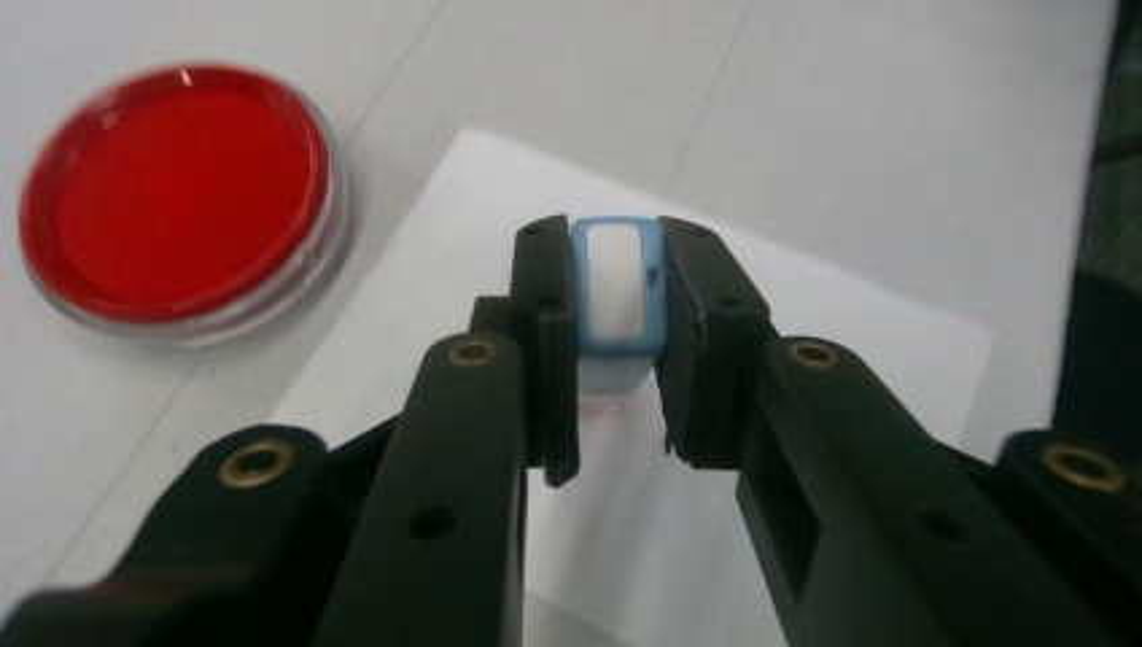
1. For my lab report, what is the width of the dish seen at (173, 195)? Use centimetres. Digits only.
7.4
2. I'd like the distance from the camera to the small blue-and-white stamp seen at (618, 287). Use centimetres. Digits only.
10.4
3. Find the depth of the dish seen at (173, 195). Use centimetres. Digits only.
15.0
